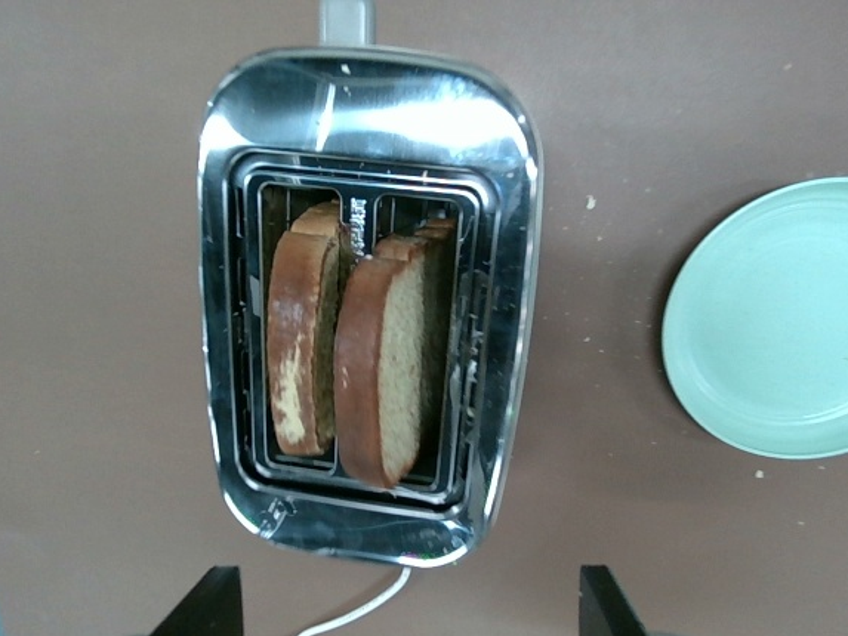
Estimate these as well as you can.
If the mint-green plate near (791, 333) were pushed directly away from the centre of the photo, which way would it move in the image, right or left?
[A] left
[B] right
B
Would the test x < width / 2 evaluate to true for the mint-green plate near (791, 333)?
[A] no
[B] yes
A
